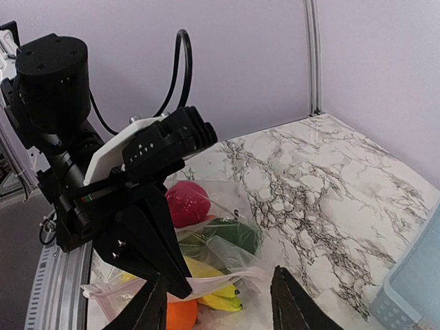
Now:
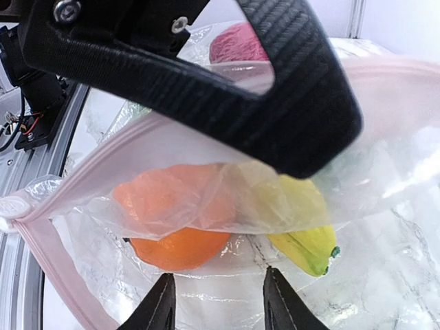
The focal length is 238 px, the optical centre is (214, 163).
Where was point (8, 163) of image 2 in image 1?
[54, 255]
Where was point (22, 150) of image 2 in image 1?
[59, 246]
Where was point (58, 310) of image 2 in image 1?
out of view
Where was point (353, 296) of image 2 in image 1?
out of view
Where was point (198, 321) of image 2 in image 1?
out of view
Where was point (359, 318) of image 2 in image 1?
out of view
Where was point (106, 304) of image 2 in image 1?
out of view
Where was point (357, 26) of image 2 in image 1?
[317, 100]
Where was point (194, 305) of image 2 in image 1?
out of view
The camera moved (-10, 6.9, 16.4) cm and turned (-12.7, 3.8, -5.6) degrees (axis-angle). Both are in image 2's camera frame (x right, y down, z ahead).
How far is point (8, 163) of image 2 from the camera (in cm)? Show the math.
Match in image 1: (54, 255)
Lens distortion: too large to triangulate
Estimated depth ≈ 23.8 cm
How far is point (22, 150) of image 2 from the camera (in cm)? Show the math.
Match in image 1: (59, 246)
Lens distortion: too large to triangulate
Estimated depth ≈ 25.5 cm
